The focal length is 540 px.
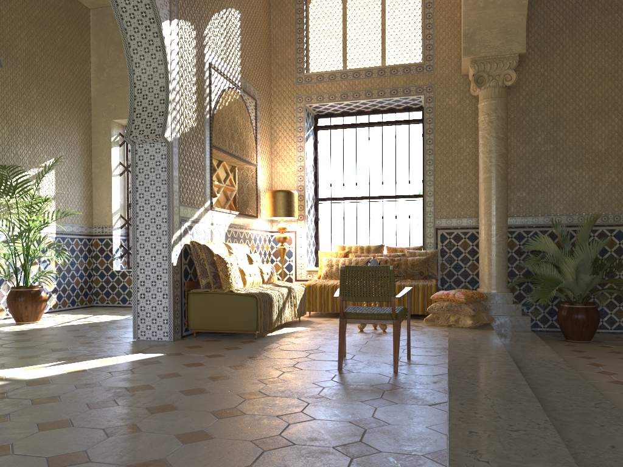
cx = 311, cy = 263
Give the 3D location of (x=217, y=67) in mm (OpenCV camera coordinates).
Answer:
(-1766, -3691, 10118)

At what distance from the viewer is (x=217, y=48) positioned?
399 inches

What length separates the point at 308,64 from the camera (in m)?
13.2

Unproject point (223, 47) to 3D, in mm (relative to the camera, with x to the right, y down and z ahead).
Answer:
(-1700, -4187, 10414)

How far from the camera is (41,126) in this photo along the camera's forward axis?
1269cm

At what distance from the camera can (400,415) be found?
14.6 ft

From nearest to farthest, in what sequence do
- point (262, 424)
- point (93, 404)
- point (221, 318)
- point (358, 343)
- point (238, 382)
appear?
point (262, 424), point (93, 404), point (238, 382), point (358, 343), point (221, 318)

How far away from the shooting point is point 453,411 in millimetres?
4535

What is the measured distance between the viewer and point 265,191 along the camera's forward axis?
41.9 feet

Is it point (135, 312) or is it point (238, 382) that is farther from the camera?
point (135, 312)

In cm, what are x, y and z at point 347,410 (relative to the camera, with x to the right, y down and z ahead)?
(30, 125, 459)

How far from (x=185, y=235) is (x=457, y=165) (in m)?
6.51

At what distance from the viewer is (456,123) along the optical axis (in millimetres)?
12117

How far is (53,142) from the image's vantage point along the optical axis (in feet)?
42.8

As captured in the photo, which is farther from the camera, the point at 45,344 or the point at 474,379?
the point at 45,344

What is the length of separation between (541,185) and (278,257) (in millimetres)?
6173

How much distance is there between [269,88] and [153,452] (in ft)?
35.7

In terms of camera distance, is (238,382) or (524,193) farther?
(524,193)

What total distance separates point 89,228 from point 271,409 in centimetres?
1142

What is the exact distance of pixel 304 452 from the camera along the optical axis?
360 centimetres

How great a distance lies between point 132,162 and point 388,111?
7.19 m

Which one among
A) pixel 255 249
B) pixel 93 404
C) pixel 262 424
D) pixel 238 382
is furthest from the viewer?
pixel 255 249

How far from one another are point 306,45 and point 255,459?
11731 millimetres
